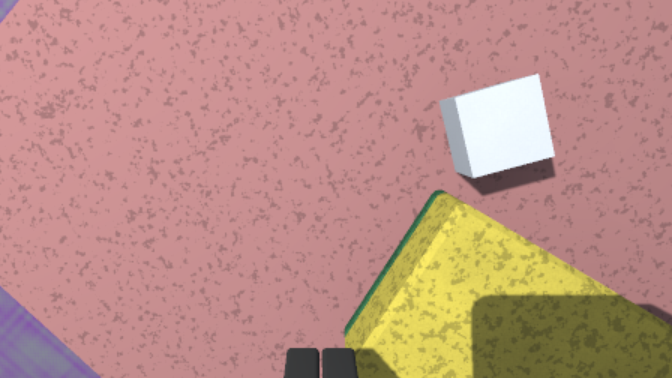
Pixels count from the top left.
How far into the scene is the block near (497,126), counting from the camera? About 13.5 cm from the camera.
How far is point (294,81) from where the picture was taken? Roughly 15.0 cm.
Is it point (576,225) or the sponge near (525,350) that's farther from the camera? It's point (576,225).
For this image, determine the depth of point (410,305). Maybe 13.1 cm.
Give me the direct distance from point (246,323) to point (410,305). ~6.8 cm
